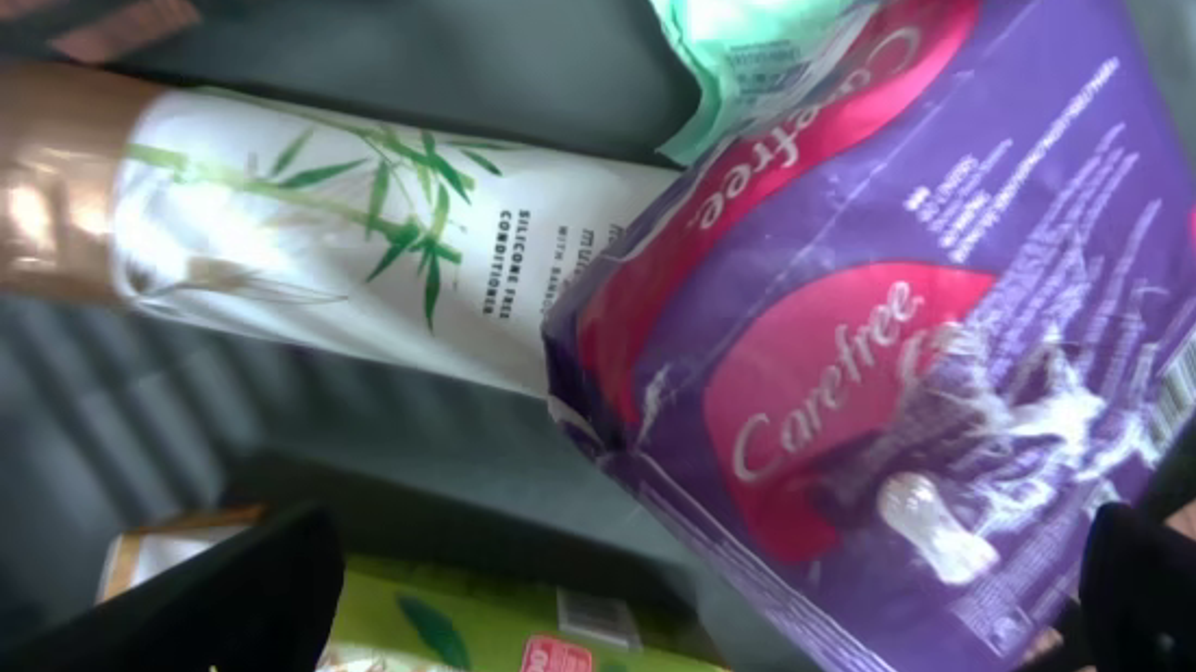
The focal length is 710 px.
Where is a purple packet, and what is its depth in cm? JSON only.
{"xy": [892, 344], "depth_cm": 11.3}
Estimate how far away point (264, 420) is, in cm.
17.8
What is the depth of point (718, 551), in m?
0.116
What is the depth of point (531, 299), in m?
0.153
